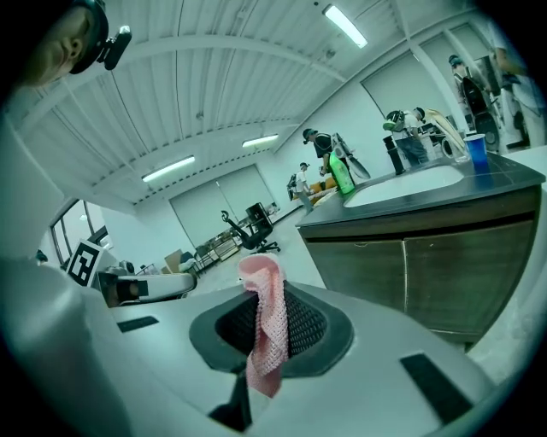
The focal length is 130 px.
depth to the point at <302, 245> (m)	2.1
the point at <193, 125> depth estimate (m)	1.9
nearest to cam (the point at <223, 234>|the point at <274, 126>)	point at <274, 126>
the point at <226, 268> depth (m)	2.9
